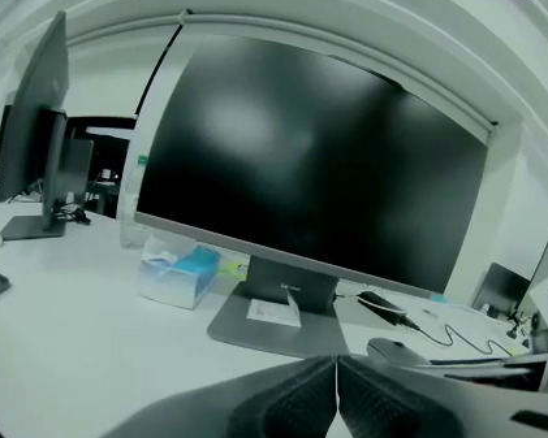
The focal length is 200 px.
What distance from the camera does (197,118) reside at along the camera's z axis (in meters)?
0.29

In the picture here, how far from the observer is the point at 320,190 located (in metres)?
0.27

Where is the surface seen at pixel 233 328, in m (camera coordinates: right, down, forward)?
(-0.065, 0.153, 0.262)

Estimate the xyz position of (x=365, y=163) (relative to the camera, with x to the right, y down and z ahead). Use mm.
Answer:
(125, -85, 262)

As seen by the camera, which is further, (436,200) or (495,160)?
(495,160)

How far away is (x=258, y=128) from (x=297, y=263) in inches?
7.75

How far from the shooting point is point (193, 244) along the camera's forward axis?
0.38 metres

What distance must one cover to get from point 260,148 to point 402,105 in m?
0.23

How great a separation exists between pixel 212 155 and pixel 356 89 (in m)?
0.23

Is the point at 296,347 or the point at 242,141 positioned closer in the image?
the point at 296,347

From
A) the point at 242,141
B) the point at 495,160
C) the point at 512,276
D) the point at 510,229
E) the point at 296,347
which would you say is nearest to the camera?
the point at 296,347

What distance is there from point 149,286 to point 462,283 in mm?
1163

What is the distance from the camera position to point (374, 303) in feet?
1.36

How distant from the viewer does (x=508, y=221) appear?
50.1 centimetres

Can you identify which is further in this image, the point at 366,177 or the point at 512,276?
the point at 512,276

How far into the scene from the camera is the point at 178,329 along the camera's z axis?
0.803 ft

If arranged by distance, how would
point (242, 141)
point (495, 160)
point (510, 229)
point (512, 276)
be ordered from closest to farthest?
1. point (242, 141)
2. point (512, 276)
3. point (510, 229)
4. point (495, 160)

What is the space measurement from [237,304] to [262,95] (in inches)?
12.87

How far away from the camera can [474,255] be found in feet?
2.01

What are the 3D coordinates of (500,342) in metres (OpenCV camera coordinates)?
(0.701, 0.366, 0.269)

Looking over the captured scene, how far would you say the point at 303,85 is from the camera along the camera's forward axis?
0.888 feet

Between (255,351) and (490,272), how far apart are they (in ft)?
3.11

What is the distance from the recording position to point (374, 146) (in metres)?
0.26
